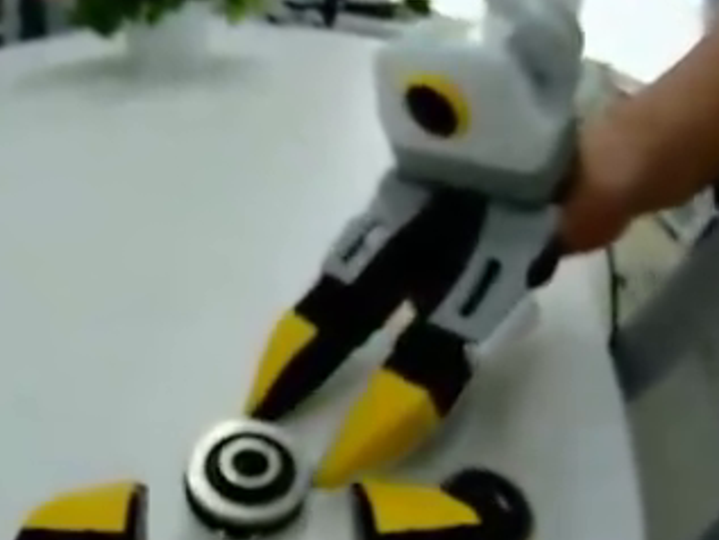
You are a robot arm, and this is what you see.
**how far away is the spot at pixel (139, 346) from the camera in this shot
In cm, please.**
The camera is 20.4 cm from the spot at pixel (139, 346).

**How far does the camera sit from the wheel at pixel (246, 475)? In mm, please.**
145 mm.

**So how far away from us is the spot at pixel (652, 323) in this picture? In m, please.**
Roughly 0.278 m.

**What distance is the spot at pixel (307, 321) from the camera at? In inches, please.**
7.6 in, roughly.

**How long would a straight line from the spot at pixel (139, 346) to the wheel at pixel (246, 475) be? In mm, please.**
94 mm

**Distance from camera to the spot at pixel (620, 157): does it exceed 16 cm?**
Yes

